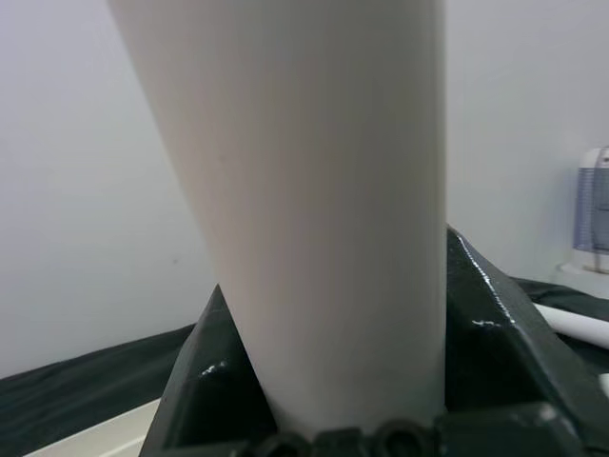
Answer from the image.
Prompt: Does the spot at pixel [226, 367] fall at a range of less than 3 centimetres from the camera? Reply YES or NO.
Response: NO

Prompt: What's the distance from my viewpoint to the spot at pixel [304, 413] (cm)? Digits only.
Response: 6

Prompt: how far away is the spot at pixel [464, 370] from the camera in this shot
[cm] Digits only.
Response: 6

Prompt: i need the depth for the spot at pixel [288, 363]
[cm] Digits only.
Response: 6

